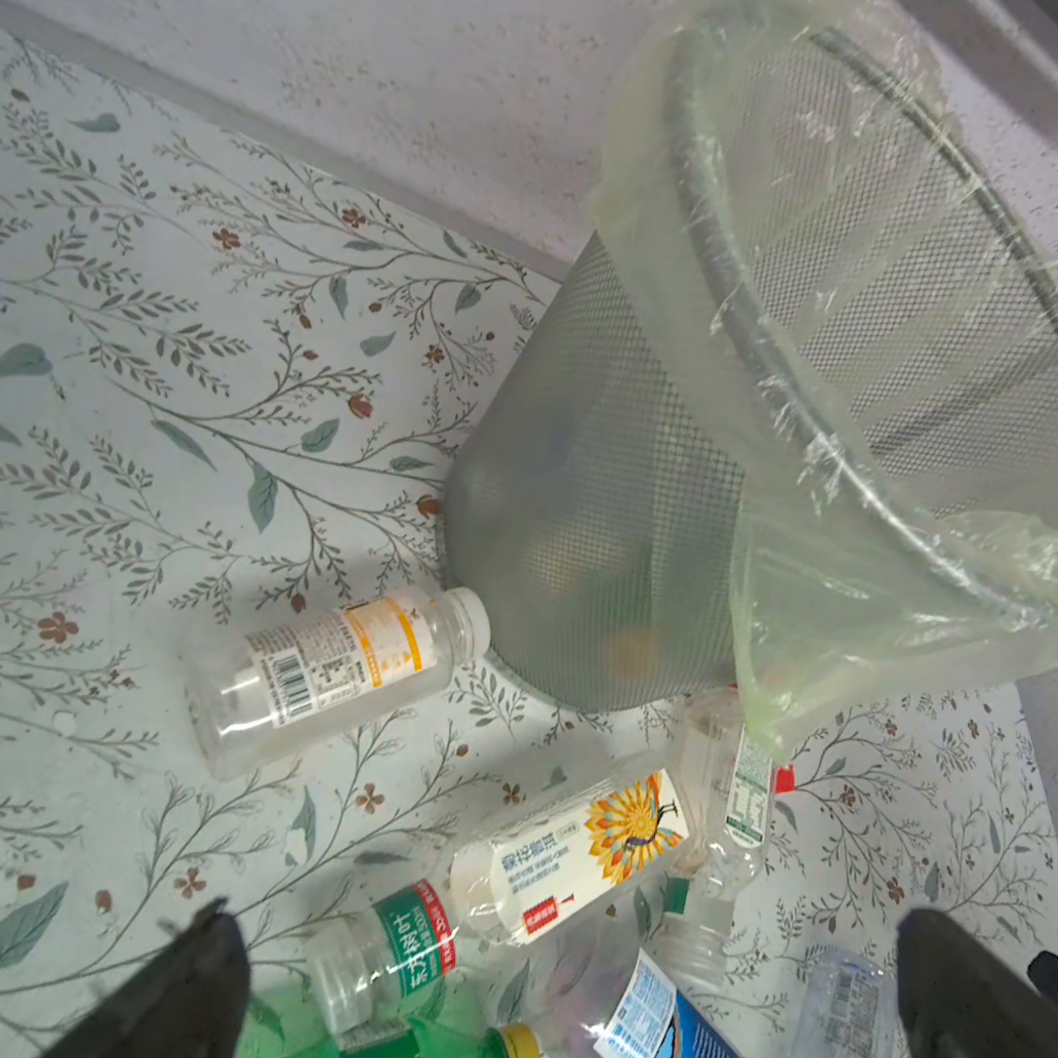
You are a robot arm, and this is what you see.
How long is the barcode bottle near (293,684), as best you can tell? Give it in cm.
Approximately 14.5 cm
Can I get the width of the barcode bottle near (293,684)? Give it in cm.
Approximately 5.4 cm
what depth is the barcode bottle near (293,684) at
Give it in cm.
Approximately 31.3 cm
